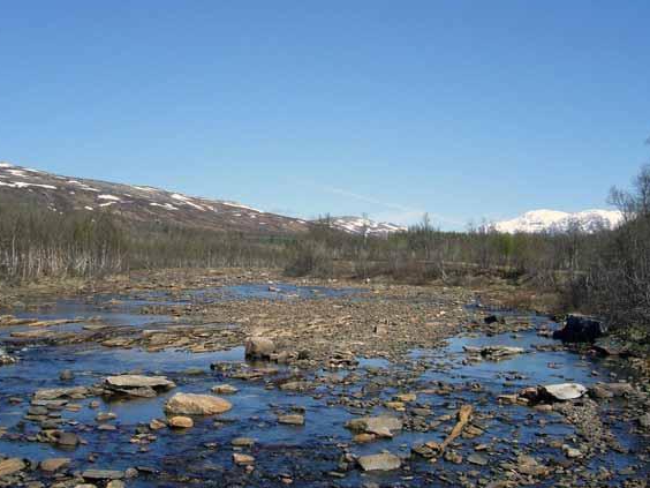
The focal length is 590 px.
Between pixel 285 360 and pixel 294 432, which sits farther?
pixel 285 360

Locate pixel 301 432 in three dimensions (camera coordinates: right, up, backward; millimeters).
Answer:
(-474, -3771, -11851)

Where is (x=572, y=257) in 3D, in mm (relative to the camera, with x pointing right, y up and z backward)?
(26743, -1518, -64427)

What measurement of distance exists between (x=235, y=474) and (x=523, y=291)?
5106 centimetres

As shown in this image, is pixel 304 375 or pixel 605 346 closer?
pixel 304 375

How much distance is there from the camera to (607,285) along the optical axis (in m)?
31.3

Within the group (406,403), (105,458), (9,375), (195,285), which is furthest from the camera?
(195,285)

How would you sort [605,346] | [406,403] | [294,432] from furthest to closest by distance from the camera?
[605,346] > [406,403] > [294,432]

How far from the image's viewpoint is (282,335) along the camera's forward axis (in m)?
24.7

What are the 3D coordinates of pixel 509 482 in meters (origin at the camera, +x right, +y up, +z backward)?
(2.89, -3.73, -9.24)

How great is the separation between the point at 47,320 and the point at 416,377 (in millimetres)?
21203

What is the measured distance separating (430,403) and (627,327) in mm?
16483

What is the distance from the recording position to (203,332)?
1030 inches

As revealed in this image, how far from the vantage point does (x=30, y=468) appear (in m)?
9.44

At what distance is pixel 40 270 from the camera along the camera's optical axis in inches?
2296

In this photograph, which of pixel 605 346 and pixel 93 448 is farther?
pixel 605 346

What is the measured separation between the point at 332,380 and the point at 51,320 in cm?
1974

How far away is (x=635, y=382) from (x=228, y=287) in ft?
151

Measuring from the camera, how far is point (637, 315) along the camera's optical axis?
2609 centimetres

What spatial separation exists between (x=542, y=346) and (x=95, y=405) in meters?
17.9

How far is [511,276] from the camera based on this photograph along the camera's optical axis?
227ft

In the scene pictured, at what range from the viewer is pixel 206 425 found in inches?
482

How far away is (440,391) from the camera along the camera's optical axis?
15492 mm
